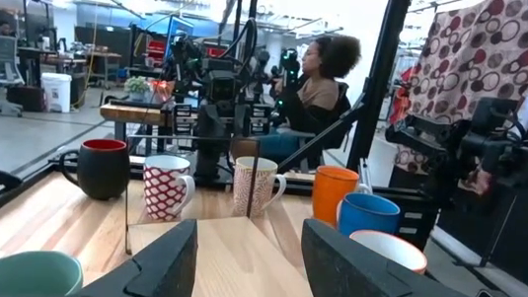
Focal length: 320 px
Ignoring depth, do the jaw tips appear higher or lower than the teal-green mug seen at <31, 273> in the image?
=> The jaw tips are higher in the image.
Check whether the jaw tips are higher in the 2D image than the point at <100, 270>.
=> Yes.
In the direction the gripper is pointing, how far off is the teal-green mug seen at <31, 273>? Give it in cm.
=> The teal-green mug seen at <31, 273> is 15.7 centimeters ahead.
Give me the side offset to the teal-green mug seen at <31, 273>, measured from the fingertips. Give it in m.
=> Roughly 0.197 meters to the left for the teal-green mug seen at <31, 273>.
